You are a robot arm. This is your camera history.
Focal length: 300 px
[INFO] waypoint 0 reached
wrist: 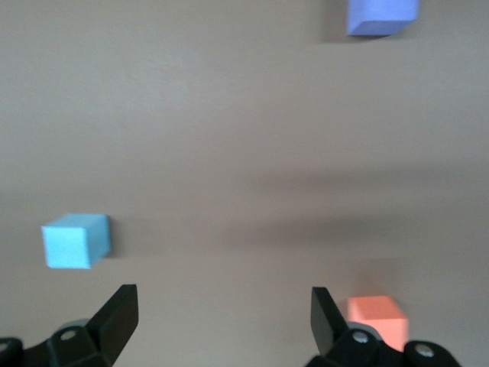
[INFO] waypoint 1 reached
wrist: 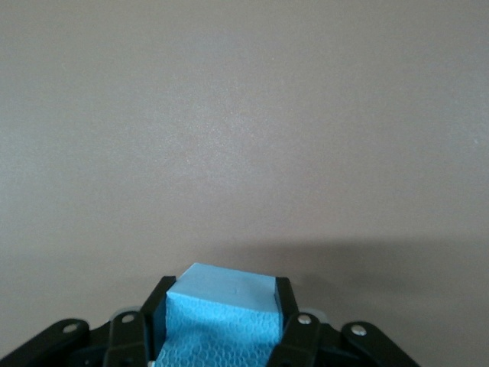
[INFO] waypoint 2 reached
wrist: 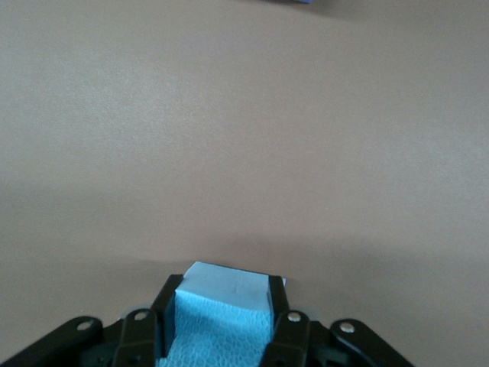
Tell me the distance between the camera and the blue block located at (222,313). 5.3 inches
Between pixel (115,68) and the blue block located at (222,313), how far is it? 6.8 inches
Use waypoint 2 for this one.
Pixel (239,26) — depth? 7.9 inches
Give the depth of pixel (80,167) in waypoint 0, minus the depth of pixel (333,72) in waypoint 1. 9.9 inches
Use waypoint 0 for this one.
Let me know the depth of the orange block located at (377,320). 16.7 inches
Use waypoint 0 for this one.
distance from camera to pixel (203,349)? 19.8 inches
